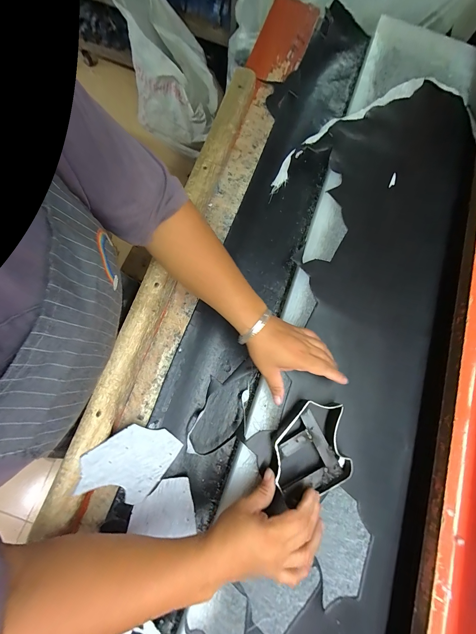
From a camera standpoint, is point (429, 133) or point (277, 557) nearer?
point (277, 557)

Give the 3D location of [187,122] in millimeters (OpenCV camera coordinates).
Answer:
(-247, -942, 1259)

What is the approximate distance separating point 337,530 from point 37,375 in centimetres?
43.1

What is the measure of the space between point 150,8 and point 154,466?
1.690 m

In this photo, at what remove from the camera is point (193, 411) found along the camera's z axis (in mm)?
426

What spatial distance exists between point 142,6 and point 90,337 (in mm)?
1610

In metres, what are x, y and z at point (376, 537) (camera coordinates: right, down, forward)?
(0.198, 0.316, 0.382)

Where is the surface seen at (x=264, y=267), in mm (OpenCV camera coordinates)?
(48, -90, 482)

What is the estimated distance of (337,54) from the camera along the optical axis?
0.565 metres

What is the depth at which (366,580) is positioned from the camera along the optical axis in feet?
1.210

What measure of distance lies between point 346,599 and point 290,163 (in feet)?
2.350

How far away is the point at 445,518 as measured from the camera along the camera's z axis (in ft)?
1.083

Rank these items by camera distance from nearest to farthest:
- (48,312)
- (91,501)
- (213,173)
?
(48,312)
(91,501)
(213,173)

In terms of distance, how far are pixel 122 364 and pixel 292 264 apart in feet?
1.114

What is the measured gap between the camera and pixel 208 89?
124.0 cm

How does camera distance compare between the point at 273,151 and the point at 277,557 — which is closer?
the point at 277,557

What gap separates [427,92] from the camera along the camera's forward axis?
21.95 inches

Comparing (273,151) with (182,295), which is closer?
(182,295)

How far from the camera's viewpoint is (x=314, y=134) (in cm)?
52.4

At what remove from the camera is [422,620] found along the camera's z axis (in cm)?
31.3

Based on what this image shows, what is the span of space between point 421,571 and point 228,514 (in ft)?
0.819

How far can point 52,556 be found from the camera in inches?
10.83

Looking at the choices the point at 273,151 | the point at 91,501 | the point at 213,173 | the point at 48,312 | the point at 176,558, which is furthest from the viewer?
the point at 273,151
